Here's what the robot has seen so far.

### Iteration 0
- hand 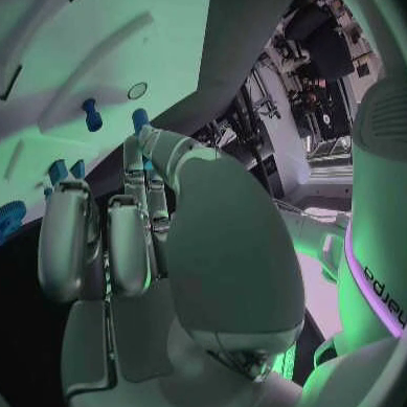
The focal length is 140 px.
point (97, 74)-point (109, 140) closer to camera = point (97, 74)
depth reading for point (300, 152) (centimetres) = 256
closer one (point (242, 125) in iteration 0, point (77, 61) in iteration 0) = point (77, 61) in iteration 0

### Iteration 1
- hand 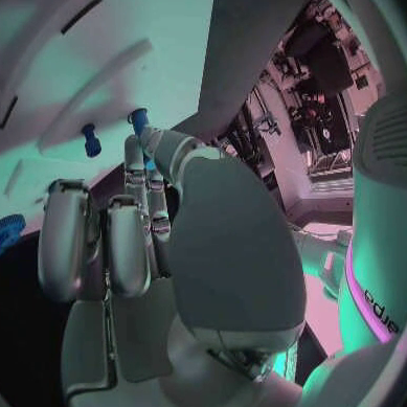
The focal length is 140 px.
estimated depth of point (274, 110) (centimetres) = 228
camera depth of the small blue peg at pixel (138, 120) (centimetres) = 11

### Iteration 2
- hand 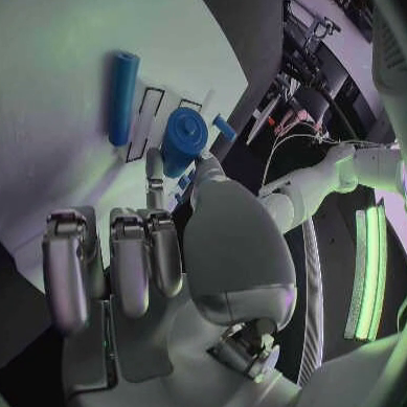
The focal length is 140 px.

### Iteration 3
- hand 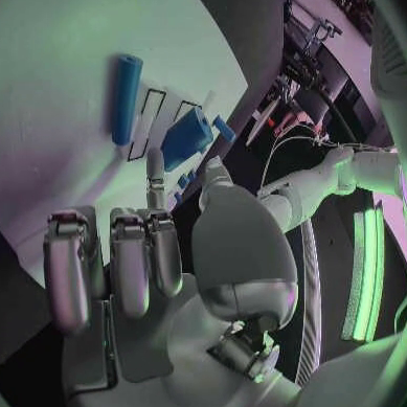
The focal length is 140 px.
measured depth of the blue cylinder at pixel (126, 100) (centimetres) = 7
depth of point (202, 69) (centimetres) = 12
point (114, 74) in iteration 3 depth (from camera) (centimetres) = 6

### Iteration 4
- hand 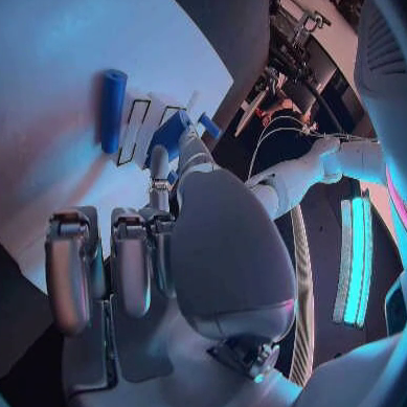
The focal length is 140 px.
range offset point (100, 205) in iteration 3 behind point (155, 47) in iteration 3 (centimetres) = 6
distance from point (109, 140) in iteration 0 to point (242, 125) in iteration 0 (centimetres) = 50
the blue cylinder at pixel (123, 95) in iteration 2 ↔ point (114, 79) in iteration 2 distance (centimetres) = 1
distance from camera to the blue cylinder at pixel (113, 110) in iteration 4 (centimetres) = 7
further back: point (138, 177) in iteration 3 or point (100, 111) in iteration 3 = point (138, 177) in iteration 3
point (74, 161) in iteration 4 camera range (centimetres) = 8
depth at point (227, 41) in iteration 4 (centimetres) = 15
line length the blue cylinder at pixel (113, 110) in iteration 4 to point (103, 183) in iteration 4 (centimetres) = 8
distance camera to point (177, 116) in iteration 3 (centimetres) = 13
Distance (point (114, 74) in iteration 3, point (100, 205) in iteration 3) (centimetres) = 11
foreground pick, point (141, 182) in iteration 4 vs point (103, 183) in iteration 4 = point (103, 183) in iteration 4
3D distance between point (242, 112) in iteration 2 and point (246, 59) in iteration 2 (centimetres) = 22
